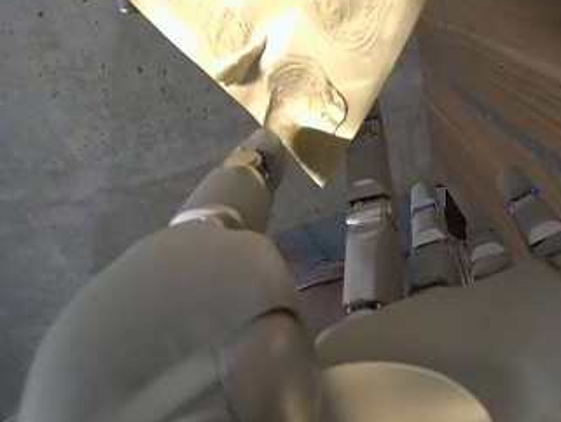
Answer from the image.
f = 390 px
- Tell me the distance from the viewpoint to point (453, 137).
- 66.8 cm.
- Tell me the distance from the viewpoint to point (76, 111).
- 93.2 cm.
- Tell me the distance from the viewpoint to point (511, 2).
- 34.7 cm.
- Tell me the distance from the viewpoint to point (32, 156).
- 98.9 cm.
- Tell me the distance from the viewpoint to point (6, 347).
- 125.6 cm.
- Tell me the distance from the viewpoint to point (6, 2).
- 84.6 cm.
